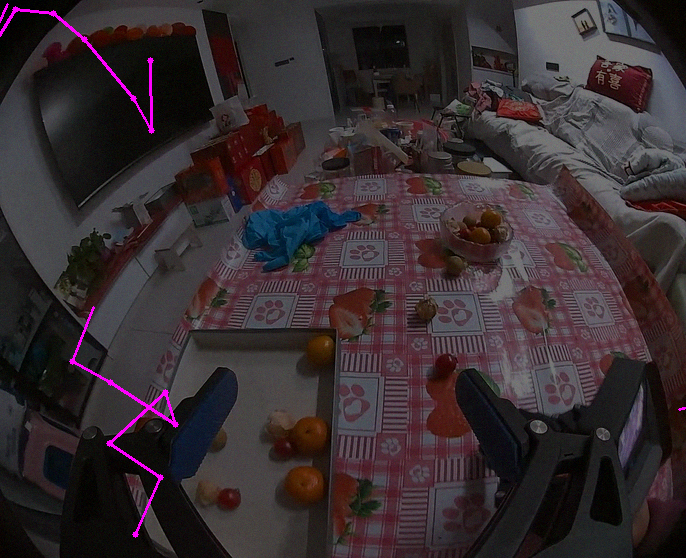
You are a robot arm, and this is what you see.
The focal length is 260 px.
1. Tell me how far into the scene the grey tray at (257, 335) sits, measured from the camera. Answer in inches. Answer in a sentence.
It's 12.3 in away.
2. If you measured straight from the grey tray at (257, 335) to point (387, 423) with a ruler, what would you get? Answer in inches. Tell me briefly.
Around 7.3 in.
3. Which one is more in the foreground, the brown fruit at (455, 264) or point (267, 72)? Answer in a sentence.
The nearer one is the brown fruit at (455, 264).
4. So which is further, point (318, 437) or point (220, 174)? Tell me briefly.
Point (220, 174), by depth.
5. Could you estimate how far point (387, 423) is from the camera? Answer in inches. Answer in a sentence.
It's about 9.7 in away.
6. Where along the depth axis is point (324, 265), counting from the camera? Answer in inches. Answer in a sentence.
Its depth is about 16.7 in.
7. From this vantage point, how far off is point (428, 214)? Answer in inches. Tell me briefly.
19.2 in.
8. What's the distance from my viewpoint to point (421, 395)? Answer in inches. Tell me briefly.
Approximately 10.3 in.
